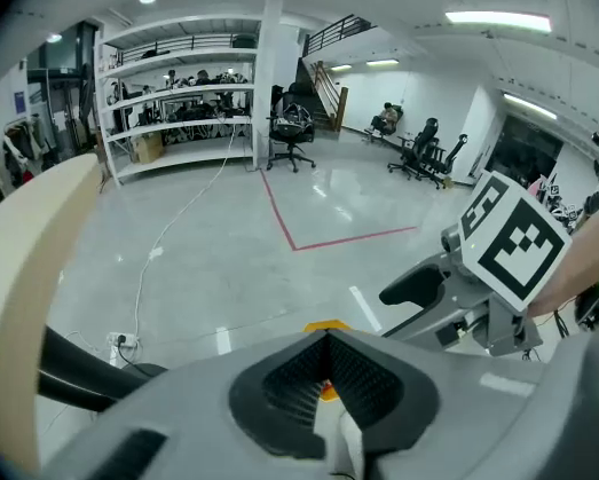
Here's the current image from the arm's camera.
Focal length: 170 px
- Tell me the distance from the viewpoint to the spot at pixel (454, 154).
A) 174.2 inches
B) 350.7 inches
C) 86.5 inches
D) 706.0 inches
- C) 86.5 inches
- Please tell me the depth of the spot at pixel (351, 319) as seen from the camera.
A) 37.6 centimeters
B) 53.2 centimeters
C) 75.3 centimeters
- C) 75.3 centimeters
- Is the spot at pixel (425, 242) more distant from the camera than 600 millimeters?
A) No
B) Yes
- B) Yes
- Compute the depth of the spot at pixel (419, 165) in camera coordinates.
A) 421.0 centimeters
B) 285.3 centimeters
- B) 285.3 centimeters
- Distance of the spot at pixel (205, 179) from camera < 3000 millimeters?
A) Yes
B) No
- A) Yes
